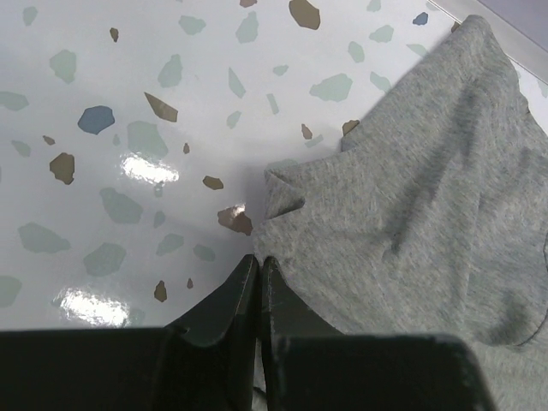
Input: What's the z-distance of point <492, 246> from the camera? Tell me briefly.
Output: Looking through the camera, point <492, 246> is about 20.2 centimetres away.
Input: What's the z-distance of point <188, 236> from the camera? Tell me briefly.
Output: Looking through the camera, point <188, 236> is about 16.5 centimetres away.
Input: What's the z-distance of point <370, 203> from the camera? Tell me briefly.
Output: Looking through the camera, point <370, 203> is about 18.4 centimetres away.
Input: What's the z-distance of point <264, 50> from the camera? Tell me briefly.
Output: Looking through the camera, point <264, 50> is about 16.9 centimetres away.
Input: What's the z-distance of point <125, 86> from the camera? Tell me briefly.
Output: Looking through the camera, point <125, 86> is about 15.4 centimetres away.
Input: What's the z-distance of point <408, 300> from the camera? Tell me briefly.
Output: Looking through the camera, point <408, 300> is about 19.1 centimetres away.
